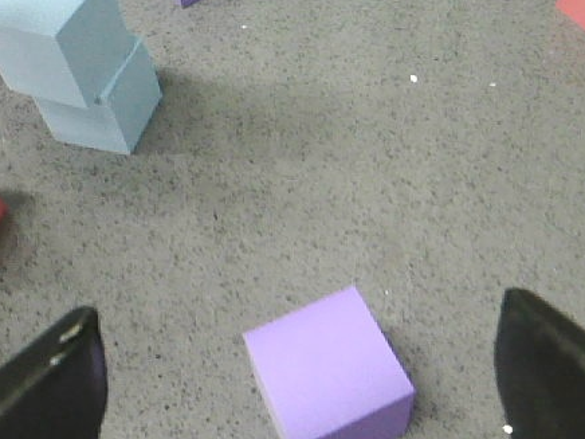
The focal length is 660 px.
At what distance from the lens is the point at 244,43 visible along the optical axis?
527 mm

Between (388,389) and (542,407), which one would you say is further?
(388,389)

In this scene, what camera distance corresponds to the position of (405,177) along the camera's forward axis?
44.4 cm

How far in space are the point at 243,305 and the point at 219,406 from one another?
0.06m

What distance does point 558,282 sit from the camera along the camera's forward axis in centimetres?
39.6

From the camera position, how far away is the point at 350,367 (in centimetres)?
31.1

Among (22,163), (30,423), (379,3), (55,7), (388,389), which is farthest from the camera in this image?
(379,3)

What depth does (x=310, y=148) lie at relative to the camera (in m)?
0.46

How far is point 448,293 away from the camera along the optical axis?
39.6cm

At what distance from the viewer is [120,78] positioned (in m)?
0.43

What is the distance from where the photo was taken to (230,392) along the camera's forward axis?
1.218ft

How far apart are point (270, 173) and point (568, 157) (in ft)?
0.66

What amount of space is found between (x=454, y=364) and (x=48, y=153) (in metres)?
0.31

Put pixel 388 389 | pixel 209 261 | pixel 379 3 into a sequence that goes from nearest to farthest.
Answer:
pixel 388 389 < pixel 209 261 < pixel 379 3

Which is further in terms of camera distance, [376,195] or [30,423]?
[376,195]

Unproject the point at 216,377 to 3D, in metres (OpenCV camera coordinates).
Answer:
(-0.042, 0.087, 0.377)

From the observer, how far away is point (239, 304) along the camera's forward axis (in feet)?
1.31

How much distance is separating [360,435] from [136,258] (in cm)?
18.2

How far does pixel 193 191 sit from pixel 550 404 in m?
0.37

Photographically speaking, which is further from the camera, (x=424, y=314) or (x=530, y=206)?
(x=530, y=206)

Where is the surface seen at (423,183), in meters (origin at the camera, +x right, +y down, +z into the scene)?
(0.087, -0.024, 0.441)

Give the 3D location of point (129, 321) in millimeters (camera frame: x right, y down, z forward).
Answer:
(-96, 60, 398)

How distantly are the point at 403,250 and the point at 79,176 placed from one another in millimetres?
227
